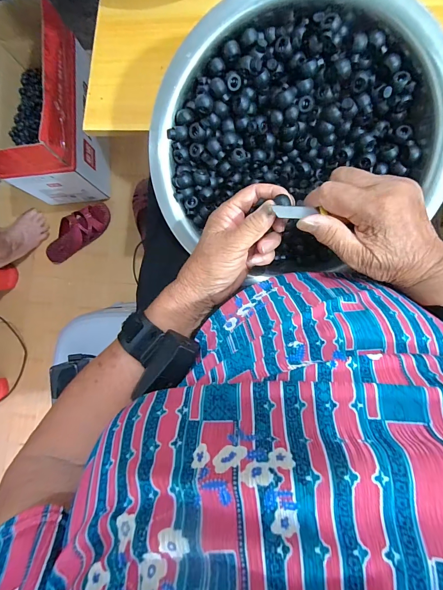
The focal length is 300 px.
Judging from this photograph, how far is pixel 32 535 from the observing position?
0.187 m

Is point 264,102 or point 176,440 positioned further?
point 264,102

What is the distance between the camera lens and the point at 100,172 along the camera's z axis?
84.8cm

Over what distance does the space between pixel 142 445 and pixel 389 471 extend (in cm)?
12.2

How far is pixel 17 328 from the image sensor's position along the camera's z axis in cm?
92.2

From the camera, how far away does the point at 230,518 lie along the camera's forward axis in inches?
5.55

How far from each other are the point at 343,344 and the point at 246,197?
16.0 cm

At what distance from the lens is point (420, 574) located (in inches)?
4.88

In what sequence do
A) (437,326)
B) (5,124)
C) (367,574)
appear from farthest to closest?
(5,124) → (437,326) → (367,574)

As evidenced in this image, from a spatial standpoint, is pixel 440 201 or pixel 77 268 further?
pixel 77 268

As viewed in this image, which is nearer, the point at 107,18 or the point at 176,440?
the point at 176,440

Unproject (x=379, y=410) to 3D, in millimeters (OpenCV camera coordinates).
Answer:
(85, 61, 172)

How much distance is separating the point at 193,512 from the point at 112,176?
37.08 inches

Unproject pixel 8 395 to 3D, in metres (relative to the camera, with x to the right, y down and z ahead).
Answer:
(-0.641, 0.299, 0.904)

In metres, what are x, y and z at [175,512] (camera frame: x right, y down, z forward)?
(-0.022, 0.099, 0.146)

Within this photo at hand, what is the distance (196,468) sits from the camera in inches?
6.09

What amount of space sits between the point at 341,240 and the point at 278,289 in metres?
0.068

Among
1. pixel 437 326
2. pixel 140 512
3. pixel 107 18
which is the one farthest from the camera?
pixel 107 18

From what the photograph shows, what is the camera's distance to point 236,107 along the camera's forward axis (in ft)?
0.935

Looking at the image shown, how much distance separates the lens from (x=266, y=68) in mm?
276

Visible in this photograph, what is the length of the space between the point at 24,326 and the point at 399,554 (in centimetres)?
105.8

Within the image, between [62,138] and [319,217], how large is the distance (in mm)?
687

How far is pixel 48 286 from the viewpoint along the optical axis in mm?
920
